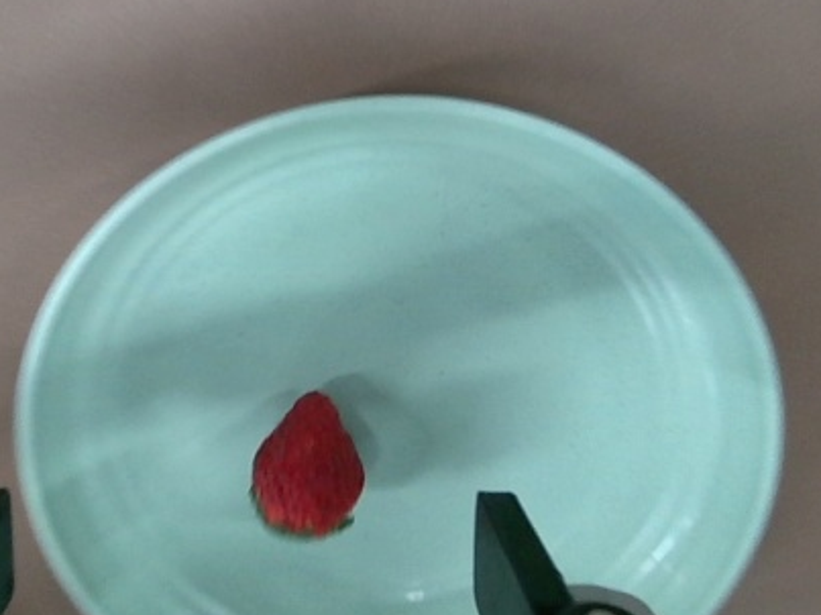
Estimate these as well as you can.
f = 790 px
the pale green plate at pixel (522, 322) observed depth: 21.1 centimeters
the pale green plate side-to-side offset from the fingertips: 7.1 centimeters to the right
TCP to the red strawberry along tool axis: 3.8 centimeters
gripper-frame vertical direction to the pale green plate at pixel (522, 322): up
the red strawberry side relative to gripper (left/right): right
